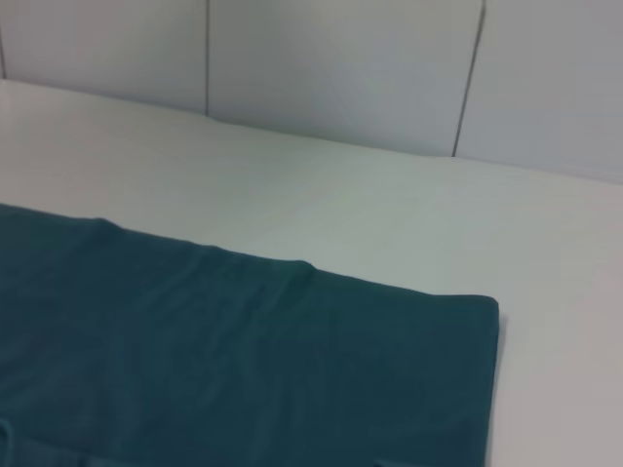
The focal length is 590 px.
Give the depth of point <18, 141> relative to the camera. 75.1 cm
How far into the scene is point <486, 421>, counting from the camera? 35.3 cm
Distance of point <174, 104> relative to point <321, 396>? 70.4 cm
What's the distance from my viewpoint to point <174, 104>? 95.2 cm
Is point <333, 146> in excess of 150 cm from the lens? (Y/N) N
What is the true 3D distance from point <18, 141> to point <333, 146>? 41.7 cm
